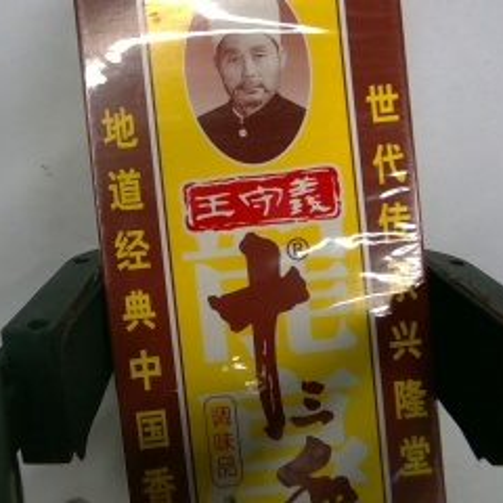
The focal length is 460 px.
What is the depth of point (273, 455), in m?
0.08
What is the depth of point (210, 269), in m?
0.08
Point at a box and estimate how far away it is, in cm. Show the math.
Pixel: (248, 114)
Opposite edges: (103, 265), (420, 236)
Size in the image = √((420 - 103)² + (265 - 236)²) = 318 px
True size ≈ 5.3 cm
Distance = focal length × true size / size in the image = 460 × 5.3 / 318 = 7.7 cm
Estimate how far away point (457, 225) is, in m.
0.11
